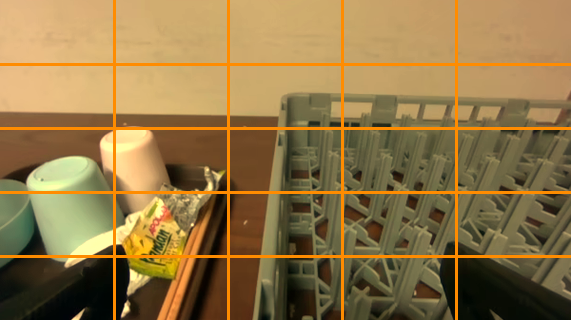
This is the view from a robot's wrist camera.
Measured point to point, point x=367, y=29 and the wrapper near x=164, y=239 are 46.1 cm apart.
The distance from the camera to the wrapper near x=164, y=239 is 30.4 cm.
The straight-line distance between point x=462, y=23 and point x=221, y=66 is 42.7 cm.
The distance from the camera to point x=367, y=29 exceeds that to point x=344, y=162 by 8.3 cm.
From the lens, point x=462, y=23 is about 52.2 cm away.
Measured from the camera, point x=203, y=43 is 54.6 cm away.
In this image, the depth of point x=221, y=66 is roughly 56.6 cm.
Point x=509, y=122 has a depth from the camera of 39.8 cm.
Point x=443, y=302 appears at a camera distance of 23.3 cm.
